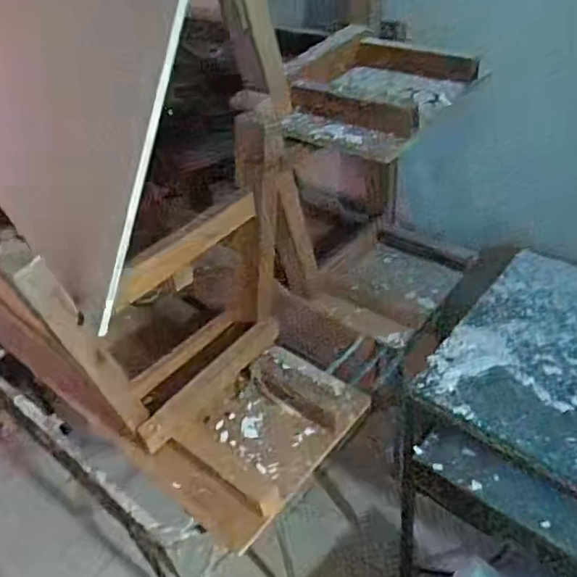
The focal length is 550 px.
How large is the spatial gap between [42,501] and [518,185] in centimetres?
161.4

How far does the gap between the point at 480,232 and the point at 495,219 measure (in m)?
0.043

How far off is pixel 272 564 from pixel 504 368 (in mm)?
877

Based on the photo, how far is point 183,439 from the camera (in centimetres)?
78.6

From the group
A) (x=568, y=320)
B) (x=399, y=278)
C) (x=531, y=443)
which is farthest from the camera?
(x=399, y=278)

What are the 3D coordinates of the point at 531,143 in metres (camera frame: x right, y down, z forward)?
(0.437, -0.261, 0.988)

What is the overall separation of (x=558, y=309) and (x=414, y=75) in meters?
0.443

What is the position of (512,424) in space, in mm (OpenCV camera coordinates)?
(307, 186, 752)

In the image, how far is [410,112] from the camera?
2.368 feet

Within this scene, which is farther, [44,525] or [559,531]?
[44,525]

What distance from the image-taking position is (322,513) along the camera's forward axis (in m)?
1.499

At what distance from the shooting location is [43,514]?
1.704 metres

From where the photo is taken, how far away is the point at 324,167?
1.344 meters

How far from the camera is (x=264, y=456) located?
819mm

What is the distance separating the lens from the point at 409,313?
3.315ft

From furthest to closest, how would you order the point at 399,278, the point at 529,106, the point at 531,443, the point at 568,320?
the point at 399,278, the point at 529,106, the point at 568,320, the point at 531,443

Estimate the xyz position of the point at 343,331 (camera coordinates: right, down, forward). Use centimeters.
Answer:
(10.3, 8.1, 103.3)

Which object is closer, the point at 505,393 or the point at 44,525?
the point at 505,393

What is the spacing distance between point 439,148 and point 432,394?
0.571 m

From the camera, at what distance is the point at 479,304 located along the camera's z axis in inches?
37.05

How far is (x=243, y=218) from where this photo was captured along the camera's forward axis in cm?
75.5

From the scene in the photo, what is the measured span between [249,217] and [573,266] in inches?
23.19

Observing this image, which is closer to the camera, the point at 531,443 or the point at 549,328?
the point at 531,443
